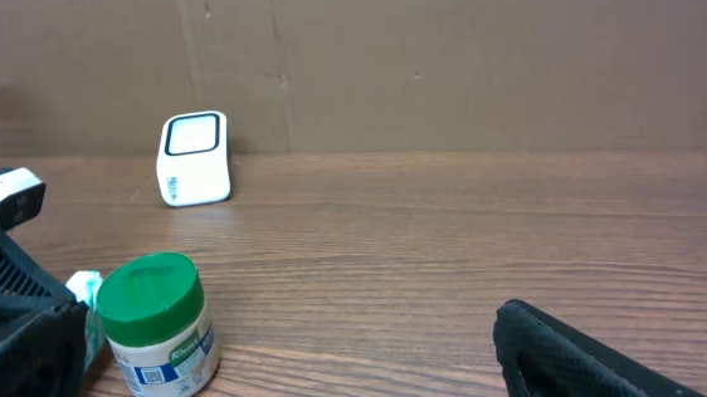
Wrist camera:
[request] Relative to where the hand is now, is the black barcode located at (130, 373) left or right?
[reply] left
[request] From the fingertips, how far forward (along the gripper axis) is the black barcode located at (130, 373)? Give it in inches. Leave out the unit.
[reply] 4.3
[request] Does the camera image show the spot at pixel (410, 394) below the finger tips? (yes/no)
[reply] Yes
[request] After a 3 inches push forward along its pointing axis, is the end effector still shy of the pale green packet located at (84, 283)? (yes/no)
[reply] Yes
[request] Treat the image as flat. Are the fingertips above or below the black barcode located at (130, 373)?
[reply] Above
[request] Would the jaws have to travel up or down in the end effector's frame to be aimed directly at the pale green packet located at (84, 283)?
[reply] down
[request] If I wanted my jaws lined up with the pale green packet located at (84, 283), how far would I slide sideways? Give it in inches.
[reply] 6.3 left
